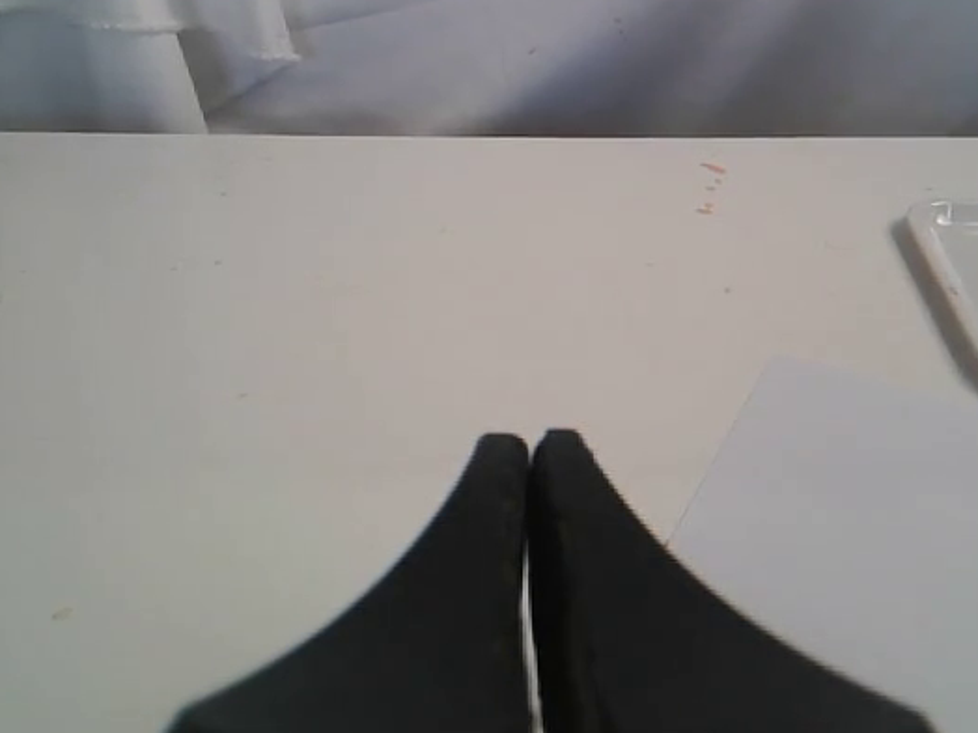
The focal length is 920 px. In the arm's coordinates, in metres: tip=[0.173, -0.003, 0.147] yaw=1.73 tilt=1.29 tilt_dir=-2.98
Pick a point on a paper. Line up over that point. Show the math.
Paper: at (928, 543)
Going straight down, the gripper lands: below the image
Gap right in the image ≈ 0.149 m
Gap up in the image ≈ 0.145 m
Image right, in the arm's axes = (cos(yaw), sin(yaw)) = (cos(1.73), sin(1.73)) = (-0.159, 0.987)
Image up, in the arm's axes = (-sin(yaw), cos(yaw)) = (-0.987, -0.159)
Move = gap right × image right + gap up × image up = 0.149 × (-0.159, 0.987) + 0.145 × (-0.987, -0.159) = (-0.167, 0.124) m
Target = tip + move = (0.173, -0.003) + (-0.167, 0.124) = (0.006, 0.121) m
Distance to move = √((-0.167)² + 0.124²) = 0.208 m
Lined up already (within 0.02 m)? 0.208 ≥ 0.02, so no
